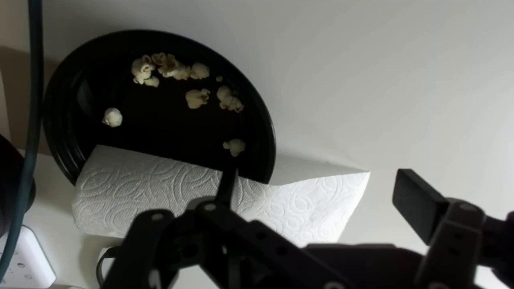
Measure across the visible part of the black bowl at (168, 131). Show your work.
Real size: about 16.4 cm
Opposite edges: (44, 107), (265, 106)
Apparent size = sqrt((265 - 44)^2 + (107 - 106)^2) = 221 px
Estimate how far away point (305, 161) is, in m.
0.29
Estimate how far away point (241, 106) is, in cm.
25.8
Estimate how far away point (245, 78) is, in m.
0.20
